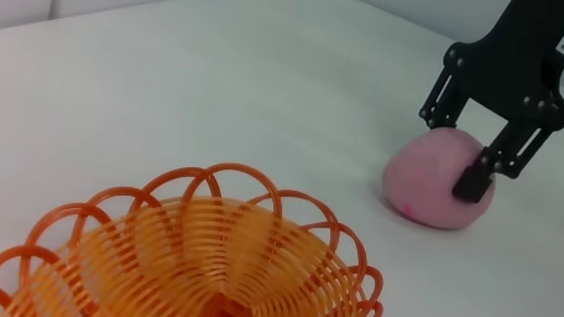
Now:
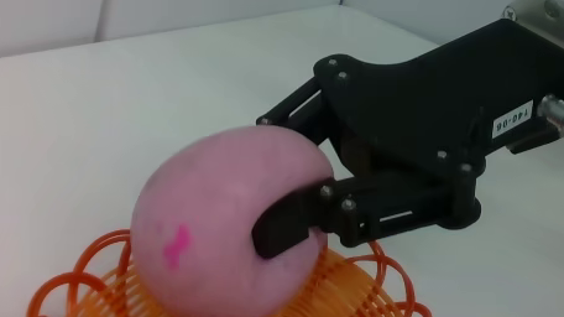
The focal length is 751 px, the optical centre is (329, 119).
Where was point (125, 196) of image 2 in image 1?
[82, 172]
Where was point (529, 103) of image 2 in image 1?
moved
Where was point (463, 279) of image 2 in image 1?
[418, 243]
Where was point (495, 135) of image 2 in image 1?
moved
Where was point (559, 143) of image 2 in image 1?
hidden
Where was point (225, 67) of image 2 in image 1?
[184, 43]
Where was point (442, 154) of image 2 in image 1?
moved
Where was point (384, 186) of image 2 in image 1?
moved
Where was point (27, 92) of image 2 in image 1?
out of view
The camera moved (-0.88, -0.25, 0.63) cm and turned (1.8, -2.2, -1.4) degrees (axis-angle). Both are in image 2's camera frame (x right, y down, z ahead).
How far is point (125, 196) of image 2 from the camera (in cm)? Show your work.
Match in image 1: (82, 172)
Lens distortion: small
Without the rotation = (82, 172) rotated by (-1.8, 2.2, 1.4) degrees = (111, 189)
Disparity in x = 111 - 125 = -14 px
Pixels from centre = 111 - 329 = -218 px
Depth = (focal length × move right - pixels from centre × move ahead) / disparity = (751 × (-0.88) - (-218) × 0.63) / (-14) = (-660.88 - (-137.34)) / (-14) = -523.54 / (-14) = 37.4 cm
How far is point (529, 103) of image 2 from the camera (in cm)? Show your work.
Match in image 1: it moved, so can't triangulate
Depth by eye ≈ 26.3 cm
